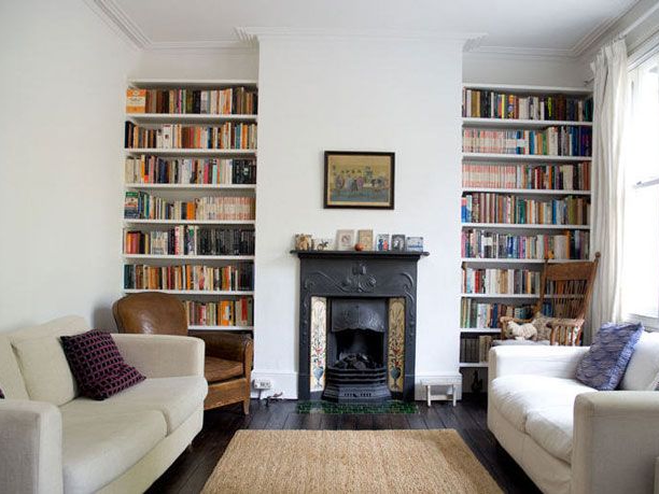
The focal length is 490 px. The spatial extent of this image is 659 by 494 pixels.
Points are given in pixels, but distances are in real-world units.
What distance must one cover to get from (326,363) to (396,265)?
42.1 inches

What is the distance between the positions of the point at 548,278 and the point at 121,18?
4238 millimetres

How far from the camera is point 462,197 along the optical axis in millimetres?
4335

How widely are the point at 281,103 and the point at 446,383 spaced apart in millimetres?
2816

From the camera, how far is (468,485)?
2.53 meters

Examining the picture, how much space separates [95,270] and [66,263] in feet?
1.35

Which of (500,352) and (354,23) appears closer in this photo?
(500,352)

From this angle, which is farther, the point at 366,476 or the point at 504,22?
the point at 504,22

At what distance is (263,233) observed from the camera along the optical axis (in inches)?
167

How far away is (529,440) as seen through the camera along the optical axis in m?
2.49

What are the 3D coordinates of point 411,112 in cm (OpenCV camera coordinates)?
(73, -118, 423)

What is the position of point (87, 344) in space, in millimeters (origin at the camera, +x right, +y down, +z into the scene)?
(-1387, 564, 2865)

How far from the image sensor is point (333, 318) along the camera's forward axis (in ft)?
14.0

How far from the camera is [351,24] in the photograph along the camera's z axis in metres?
4.10

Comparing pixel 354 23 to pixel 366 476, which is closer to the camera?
pixel 366 476

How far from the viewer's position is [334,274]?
4179mm

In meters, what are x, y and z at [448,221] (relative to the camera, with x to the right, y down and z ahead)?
(1.05, -0.23, 4.21)

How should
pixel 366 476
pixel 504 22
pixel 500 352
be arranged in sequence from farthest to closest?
pixel 504 22 > pixel 500 352 > pixel 366 476

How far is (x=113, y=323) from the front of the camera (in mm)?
4283

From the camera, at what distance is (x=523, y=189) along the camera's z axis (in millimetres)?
4280

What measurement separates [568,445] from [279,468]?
61.0 inches

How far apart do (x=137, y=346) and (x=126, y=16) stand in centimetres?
273

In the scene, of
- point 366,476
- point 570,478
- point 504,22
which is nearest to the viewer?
point 570,478
